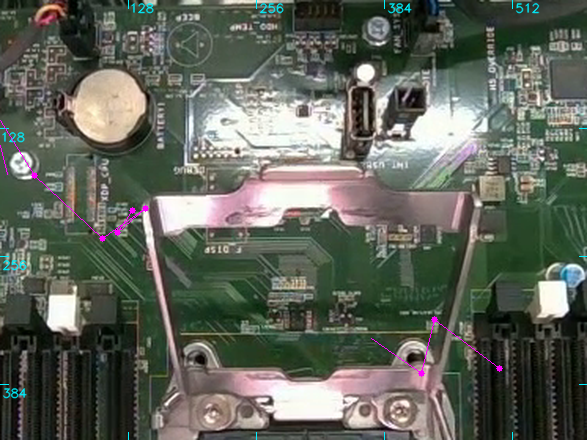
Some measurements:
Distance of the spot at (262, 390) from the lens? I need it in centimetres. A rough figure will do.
15 centimetres
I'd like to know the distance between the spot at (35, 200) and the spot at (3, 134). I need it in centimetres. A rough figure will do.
2 centimetres
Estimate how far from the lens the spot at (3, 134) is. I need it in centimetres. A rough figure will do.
17 centimetres
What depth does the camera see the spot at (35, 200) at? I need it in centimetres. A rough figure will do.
17 centimetres
